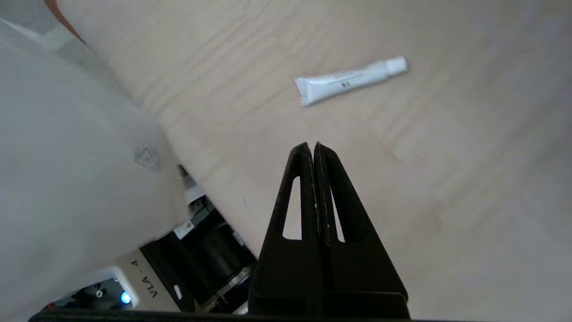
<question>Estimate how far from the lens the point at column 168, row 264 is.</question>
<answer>Roughly 47.8 centimetres from the viewpoint.</answer>
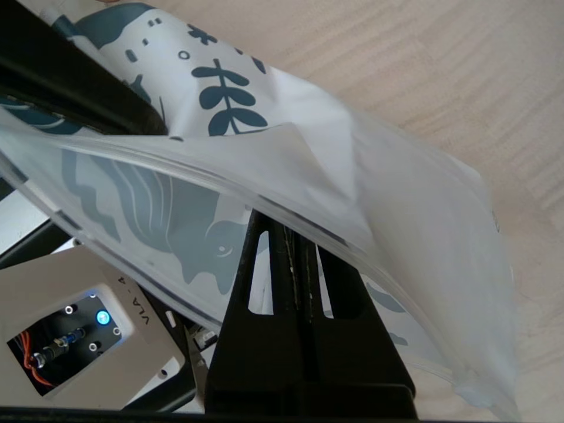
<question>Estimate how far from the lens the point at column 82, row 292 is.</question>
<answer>Roughly 35.9 centimetres from the viewpoint.</answer>
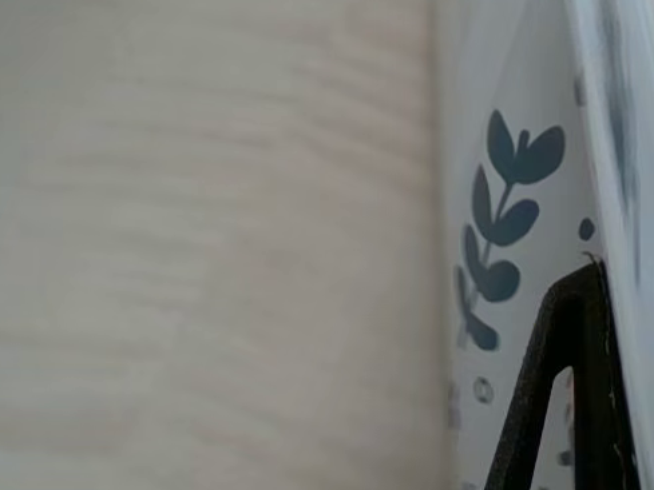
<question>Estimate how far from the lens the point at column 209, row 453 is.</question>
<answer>Roughly 17.0 centimetres from the viewpoint.</answer>
